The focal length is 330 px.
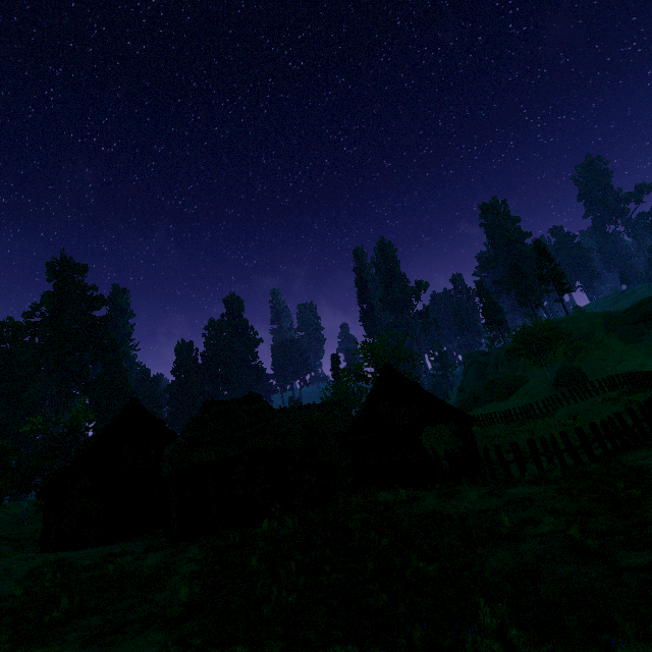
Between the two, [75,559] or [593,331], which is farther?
[593,331]

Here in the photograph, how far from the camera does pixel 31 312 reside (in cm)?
7350

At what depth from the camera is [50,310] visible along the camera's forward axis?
7538 centimetres

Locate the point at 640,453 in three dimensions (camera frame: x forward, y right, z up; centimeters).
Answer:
(1143, 1102, -448)

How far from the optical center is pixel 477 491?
38.2 ft

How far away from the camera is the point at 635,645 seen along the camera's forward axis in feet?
12.0

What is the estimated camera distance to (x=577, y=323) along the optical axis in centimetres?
5688

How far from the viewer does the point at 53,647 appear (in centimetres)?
644

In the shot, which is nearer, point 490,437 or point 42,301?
point 490,437

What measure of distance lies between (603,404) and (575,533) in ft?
68.7

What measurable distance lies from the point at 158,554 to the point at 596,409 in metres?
27.2

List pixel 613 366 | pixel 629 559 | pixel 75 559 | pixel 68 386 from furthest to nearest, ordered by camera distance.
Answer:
pixel 68 386, pixel 613 366, pixel 75 559, pixel 629 559

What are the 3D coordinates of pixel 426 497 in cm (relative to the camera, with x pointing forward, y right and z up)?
(1232, 379, -649)

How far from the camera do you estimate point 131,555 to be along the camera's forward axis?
13.0 metres

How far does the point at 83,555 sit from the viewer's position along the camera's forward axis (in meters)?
13.9

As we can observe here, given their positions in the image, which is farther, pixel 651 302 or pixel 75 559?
pixel 651 302

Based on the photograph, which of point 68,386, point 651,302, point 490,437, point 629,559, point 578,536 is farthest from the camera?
point 68,386

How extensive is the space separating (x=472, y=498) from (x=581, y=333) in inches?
2303

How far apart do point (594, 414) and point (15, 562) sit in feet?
106

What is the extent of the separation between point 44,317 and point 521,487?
312ft

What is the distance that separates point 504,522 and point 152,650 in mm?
7715

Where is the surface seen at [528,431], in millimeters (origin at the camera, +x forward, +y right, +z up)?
(28078, 17417, -9082)

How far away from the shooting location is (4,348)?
68062 mm
